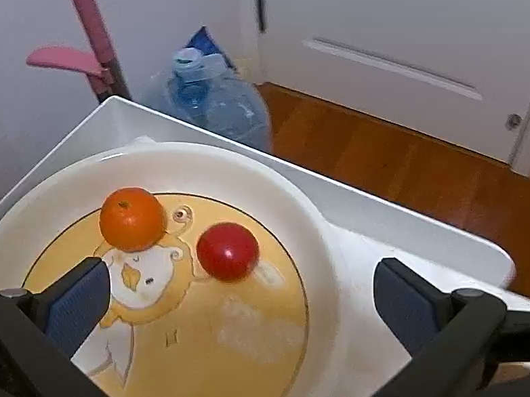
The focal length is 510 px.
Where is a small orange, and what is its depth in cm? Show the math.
Position in the image: (131, 217)
Edge pixels: (99, 219), (165, 219)
Size in the image = 165 - 99 = 66 px
Real size ≈ 3.6 cm
Distance from the camera = focal length * real size / size in the image = 510 * 3.6 / 66 = 27.8 cm
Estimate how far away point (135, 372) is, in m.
0.23
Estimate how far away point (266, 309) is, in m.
0.26
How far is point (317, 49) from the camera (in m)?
1.33
